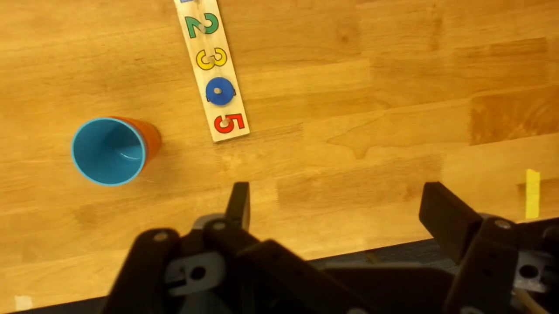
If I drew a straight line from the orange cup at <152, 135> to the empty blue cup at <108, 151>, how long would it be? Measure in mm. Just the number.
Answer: 64
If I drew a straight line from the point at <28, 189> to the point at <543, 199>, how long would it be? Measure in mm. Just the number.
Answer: 794
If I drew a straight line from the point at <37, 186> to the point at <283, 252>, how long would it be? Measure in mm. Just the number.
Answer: 501
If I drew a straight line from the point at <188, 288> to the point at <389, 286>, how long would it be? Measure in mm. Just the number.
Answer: 66
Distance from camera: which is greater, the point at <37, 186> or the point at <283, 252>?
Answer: point at <37, 186>
